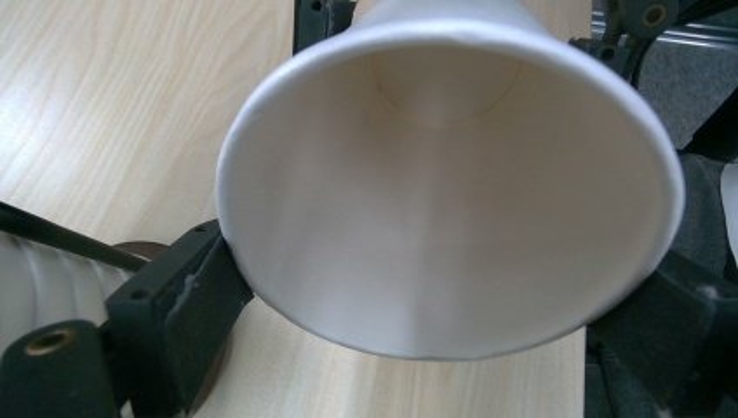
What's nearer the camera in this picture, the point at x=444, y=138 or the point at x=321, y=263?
The point at x=321, y=263, it seems.
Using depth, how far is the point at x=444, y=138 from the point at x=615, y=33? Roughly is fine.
Roughly 52 millimeters.
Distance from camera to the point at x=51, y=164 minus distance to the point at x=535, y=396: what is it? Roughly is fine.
The point at x=51, y=164 sits 50 millimeters further back.
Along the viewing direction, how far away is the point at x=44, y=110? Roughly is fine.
Approximately 262 millimeters.
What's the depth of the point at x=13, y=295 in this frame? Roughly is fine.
Close to 101 millimeters.
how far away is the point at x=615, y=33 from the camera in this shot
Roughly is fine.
It's roughly 98 millimeters from the lens.
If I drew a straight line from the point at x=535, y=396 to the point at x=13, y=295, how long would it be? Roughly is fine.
About 220 millimeters.
